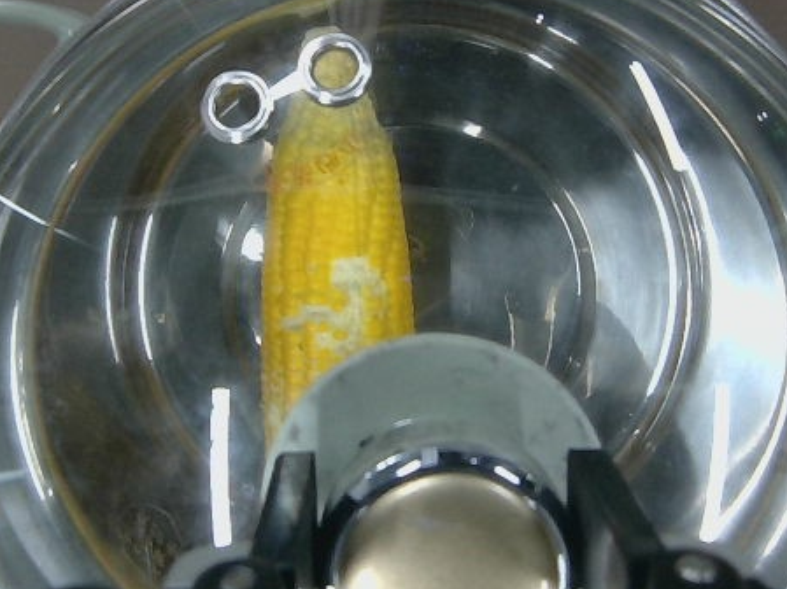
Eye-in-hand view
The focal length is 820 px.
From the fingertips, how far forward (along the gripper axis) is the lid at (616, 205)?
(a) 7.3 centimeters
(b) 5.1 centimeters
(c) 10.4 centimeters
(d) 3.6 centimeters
c
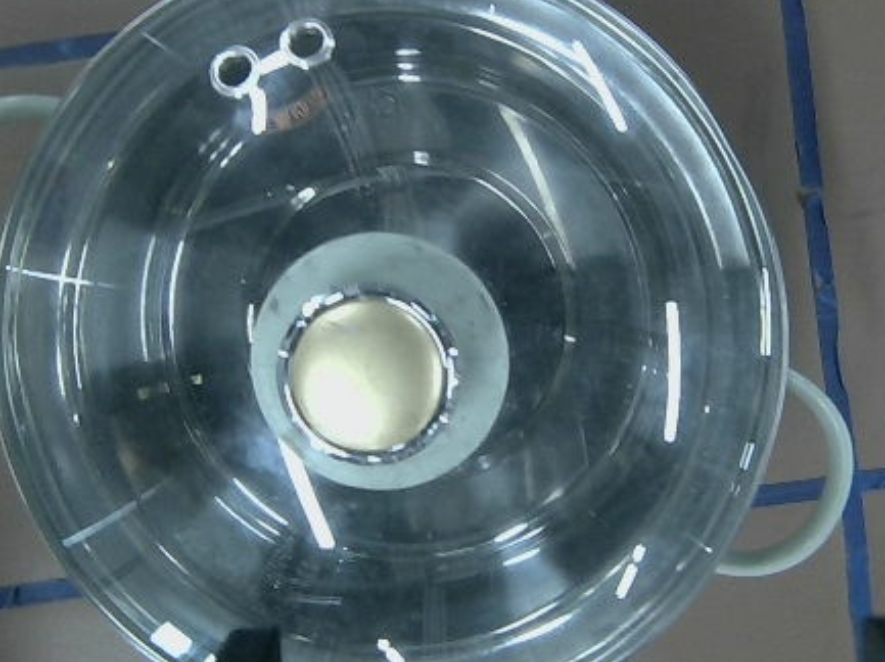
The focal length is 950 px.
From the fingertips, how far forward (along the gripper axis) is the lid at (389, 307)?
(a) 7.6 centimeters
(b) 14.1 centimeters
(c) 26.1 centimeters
a
